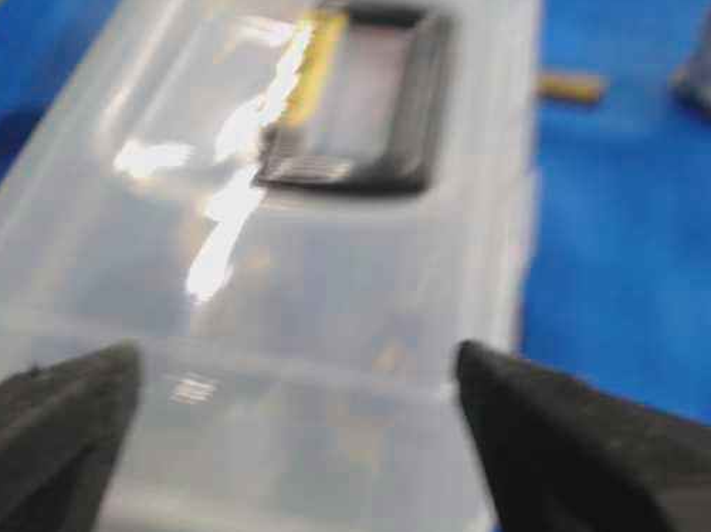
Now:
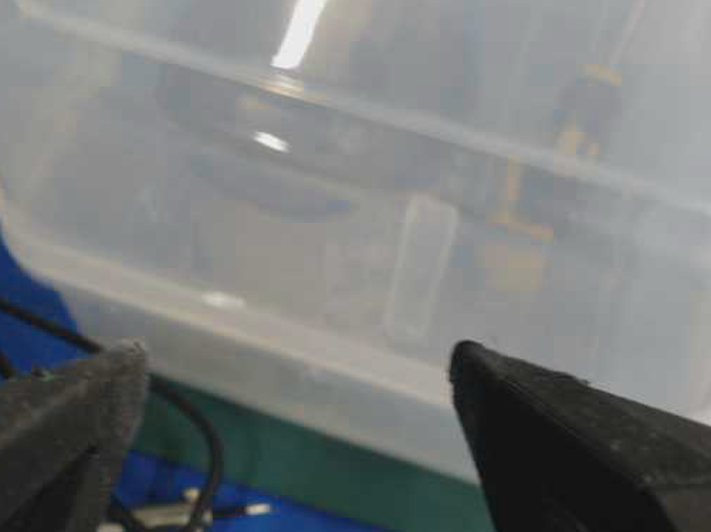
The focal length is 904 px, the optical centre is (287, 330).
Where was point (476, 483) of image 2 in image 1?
out of view
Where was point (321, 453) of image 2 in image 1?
out of view
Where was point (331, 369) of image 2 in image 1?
out of view
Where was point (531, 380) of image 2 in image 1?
on the gripper
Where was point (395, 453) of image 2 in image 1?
out of view
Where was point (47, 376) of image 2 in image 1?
on the gripper
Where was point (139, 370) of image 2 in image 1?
on the gripper
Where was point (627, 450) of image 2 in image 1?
on the gripper
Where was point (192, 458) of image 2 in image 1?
out of view
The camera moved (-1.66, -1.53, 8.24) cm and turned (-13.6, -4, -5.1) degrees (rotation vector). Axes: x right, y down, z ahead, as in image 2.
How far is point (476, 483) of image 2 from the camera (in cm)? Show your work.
Same point in image 1: out of view, so can't triangulate
Depth by eye ≈ 27.2 cm
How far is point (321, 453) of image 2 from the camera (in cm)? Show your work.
Same point in image 1: out of view, so can't triangulate
Depth by eye ≈ 27.9 cm
